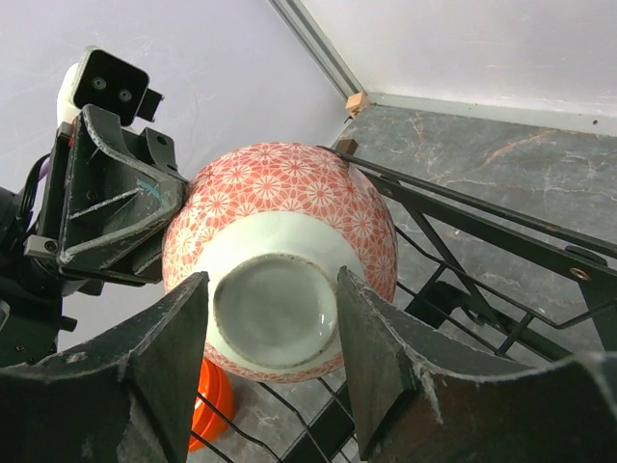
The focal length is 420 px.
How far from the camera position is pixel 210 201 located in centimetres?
17.0

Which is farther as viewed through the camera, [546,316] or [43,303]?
[546,316]

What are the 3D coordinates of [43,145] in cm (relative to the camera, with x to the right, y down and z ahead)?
(-37.3, -12.2, 55.7)

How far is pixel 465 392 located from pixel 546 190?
44.4cm

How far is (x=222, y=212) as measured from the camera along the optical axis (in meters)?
0.165

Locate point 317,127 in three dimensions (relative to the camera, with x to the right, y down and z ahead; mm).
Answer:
(15, -191, 773)

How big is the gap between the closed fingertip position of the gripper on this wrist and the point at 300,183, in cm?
4.5

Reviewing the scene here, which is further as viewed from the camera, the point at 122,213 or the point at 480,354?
the point at 122,213

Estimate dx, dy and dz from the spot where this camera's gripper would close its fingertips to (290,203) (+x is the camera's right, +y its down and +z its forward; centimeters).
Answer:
(0.6, -2.9, 1.8)

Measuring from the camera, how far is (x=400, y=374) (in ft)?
0.244

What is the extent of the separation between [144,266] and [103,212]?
0.035 m

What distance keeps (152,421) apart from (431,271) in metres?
0.412

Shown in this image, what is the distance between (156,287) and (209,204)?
0.603 meters

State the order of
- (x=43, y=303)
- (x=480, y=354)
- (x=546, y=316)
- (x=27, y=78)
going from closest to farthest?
(x=480, y=354) → (x=43, y=303) → (x=546, y=316) → (x=27, y=78)

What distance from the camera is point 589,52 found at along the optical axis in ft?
1.333

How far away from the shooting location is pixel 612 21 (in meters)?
0.369

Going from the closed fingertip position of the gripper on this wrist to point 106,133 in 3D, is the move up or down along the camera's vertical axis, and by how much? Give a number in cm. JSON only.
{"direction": "up", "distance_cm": 7.2}

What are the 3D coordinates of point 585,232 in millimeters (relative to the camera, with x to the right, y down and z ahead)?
(245, 1, 387)

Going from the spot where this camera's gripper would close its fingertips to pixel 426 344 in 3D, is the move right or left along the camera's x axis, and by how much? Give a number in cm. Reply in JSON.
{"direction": "right", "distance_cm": 3.6}

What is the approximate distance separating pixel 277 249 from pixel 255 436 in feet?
1.335

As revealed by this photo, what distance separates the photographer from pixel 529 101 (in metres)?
0.509

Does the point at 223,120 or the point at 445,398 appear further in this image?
the point at 223,120

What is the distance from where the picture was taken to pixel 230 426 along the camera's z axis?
0.490m

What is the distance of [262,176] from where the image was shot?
173 millimetres

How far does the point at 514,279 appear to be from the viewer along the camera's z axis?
0.402 meters

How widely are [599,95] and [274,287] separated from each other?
1.481ft

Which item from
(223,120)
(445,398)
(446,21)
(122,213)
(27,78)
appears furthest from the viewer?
(223,120)
